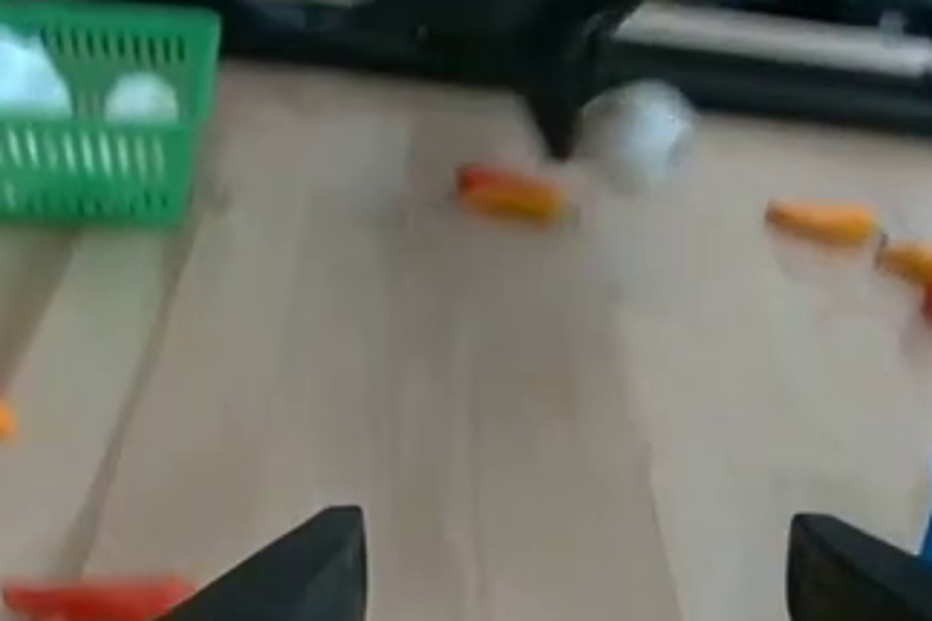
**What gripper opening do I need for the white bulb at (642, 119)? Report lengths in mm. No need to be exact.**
Around 46 millimetres

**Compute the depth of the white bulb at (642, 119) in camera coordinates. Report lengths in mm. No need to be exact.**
Around 398 millimetres

